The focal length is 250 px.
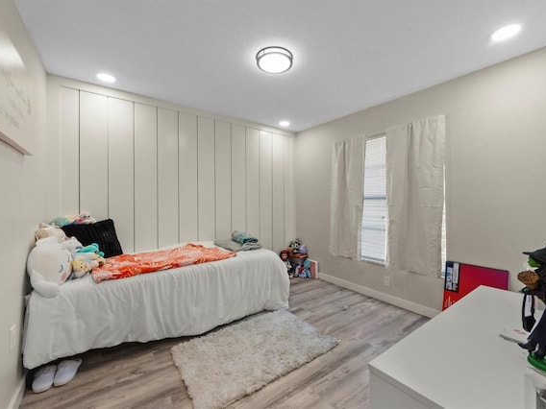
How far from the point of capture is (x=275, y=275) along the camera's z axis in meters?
2.90

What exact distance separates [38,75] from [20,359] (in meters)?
2.25

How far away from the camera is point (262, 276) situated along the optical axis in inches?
111

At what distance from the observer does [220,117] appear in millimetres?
3594

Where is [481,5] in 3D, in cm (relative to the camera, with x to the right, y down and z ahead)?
(133, -127, 158)

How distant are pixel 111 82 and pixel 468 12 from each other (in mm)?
3155

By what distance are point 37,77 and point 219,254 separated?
2243 mm

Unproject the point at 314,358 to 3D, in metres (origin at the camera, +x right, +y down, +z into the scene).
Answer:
(0.34, 1.25, 2.02)

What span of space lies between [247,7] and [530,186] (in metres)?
2.63

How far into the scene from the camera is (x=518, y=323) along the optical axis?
1151mm

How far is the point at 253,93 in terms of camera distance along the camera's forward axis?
9.45 ft

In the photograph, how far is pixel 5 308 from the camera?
4.66ft

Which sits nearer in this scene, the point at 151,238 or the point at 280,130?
the point at 151,238

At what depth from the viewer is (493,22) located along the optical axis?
173cm

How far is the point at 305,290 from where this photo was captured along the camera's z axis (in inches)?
139

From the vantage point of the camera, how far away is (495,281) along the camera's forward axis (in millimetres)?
2225

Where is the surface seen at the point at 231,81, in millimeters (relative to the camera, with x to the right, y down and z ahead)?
(-437, -1289, 2590)

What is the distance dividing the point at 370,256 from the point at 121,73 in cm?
356

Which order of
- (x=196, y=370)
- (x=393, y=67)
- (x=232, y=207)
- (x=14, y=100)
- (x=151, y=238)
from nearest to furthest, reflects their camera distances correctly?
(x=14, y=100), (x=196, y=370), (x=393, y=67), (x=151, y=238), (x=232, y=207)

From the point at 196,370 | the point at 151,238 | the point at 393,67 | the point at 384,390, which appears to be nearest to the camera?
the point at 384,390

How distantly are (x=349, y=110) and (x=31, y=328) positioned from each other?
386 centimetres

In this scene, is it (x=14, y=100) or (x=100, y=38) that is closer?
(x=14, y=100)

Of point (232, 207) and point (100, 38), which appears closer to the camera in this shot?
point (100, 38)
